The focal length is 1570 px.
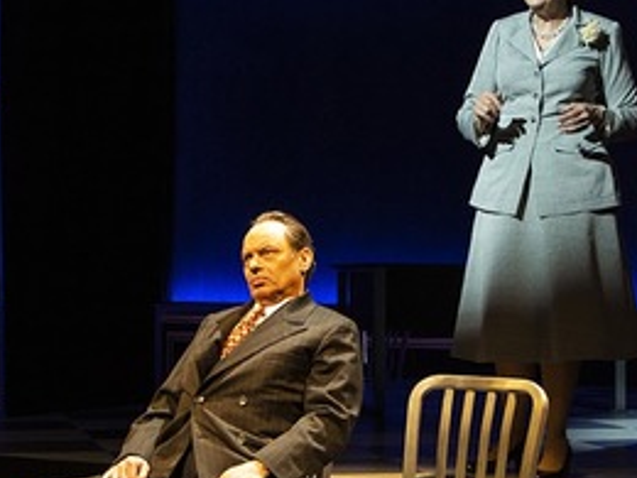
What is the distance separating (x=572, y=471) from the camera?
4.61 metres

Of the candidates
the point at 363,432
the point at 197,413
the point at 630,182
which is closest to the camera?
the point at 197,413

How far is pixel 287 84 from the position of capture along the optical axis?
1011 centimetres

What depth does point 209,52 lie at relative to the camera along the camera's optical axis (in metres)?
10.4

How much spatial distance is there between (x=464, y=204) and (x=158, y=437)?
5997mm

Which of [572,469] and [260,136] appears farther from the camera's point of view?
[260,136]

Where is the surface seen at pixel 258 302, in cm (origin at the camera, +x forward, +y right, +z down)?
(374, -14, 15)

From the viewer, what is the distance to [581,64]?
4.16 metres

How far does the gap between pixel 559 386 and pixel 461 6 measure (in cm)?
562

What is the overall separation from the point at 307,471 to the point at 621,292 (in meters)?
1.18

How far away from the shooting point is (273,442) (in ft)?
11.5

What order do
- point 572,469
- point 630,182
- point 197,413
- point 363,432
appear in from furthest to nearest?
point 630,182
point 363,432
point 572,469
point 197,413

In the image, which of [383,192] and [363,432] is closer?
[363,432]

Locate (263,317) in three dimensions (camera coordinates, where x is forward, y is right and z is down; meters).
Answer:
(3.74, -0.13, 0.19)

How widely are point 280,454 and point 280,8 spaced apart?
7.00 meters

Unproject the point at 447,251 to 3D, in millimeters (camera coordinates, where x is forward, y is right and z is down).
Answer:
(9497, 775, 74)

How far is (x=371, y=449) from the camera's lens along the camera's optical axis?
5.33 metres

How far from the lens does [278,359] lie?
3598mm

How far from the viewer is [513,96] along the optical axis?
424 centimetres

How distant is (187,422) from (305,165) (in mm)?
6397

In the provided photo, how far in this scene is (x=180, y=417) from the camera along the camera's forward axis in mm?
3694

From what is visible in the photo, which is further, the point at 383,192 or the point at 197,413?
the point at 383,192

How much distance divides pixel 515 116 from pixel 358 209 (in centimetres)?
560
